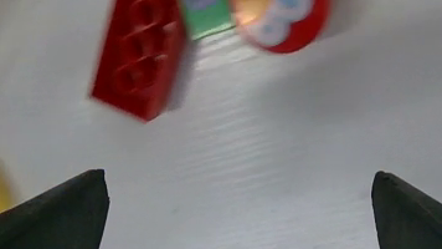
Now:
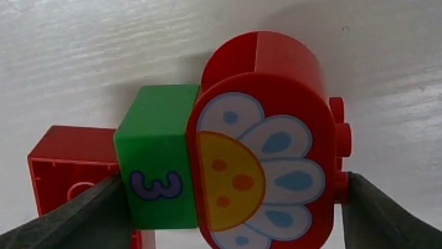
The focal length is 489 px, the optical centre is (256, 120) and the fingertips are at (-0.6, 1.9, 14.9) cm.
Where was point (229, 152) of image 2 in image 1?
out of view
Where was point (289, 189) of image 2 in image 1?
out of view
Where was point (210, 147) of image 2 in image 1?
out of view
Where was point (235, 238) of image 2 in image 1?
[261, 28]
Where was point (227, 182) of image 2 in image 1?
out of view
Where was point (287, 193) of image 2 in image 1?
out of view
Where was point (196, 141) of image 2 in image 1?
out of view
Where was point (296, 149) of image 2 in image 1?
out of view
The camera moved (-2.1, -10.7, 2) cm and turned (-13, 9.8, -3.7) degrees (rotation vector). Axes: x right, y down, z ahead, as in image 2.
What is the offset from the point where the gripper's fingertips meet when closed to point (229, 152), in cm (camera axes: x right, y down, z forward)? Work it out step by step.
Match in image 1: out of view, so can't triangulate
Estimated depth ≈ 13.4 cm
Right of the camera = (x − centre x) × depth / focal length = (229 − 256) × 13.4 / 489 = -0.7 cm
Down from the camera = (y − centre y) × depth / focal length = (152 − 120) × 13.4 / 489 = 0.9 cm
From the fingertips = (right, down, depth) − fingertips = (-0.7, 0.9, 13.4) − (-0.6, 1.9, 14.9) = (-0.1, -1.0, -1.5) cm
Between the fingers? no
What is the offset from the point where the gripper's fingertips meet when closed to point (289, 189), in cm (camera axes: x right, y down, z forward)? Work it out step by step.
Match in image 1: out of view, so can't triangulate
Estimated depth ≈ 13.7 cm
Right of the camera = (x − centre x) × depth / focal length = (289 − 256) × 13.7 / 489 = 0.9 cm
Down from the camera = (y − centre y) × depth / focal length = (189 − 120) × 13.7 / 489 = 1.9 cm
From the fingertips = (right, down, depth) − fingertips = (0.9, 1.9, 13.7) − (-0.6, 1.9, 14.9) = (1.5, 0.0, -1.2) cm
Between the fingers? yes
